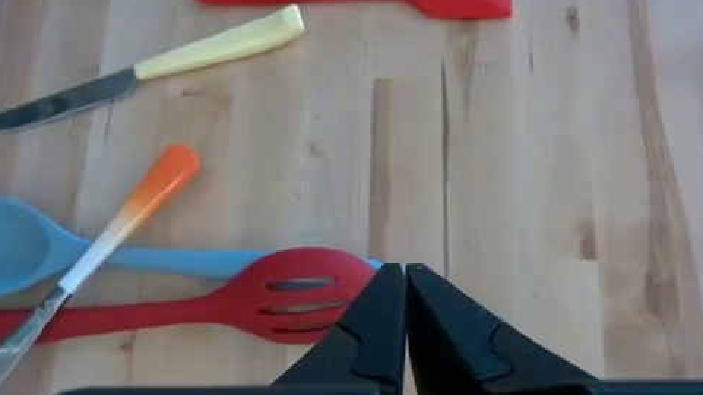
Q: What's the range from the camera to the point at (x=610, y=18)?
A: approx. 11.8 in
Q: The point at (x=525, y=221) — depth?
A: approx. 10.8 in
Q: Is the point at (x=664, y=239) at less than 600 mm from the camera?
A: yes
